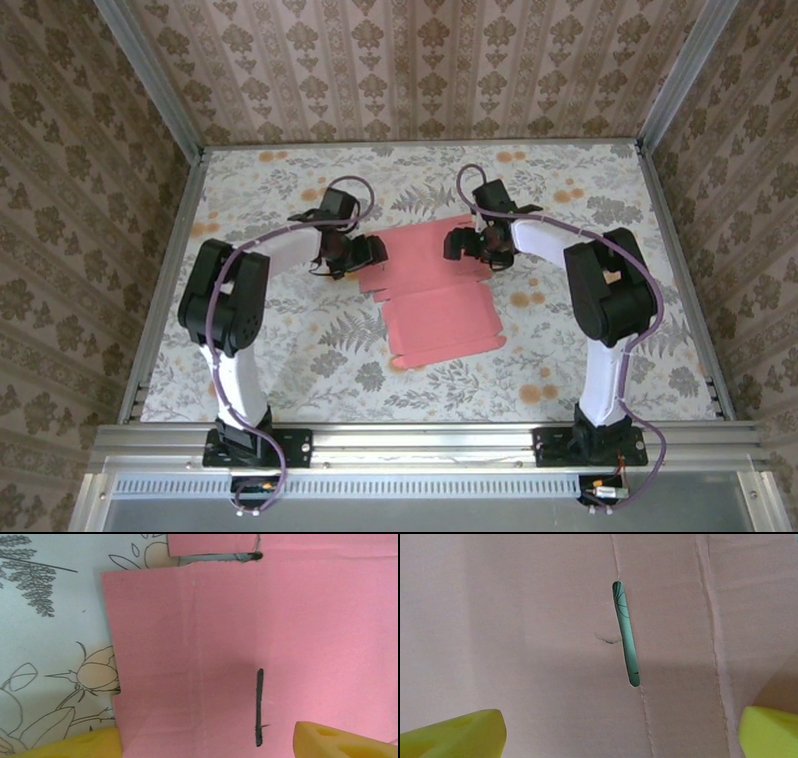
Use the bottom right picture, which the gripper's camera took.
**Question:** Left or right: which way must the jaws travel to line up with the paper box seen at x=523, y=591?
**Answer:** left

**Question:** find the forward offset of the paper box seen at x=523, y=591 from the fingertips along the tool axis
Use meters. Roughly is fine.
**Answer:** about 0.04 meters

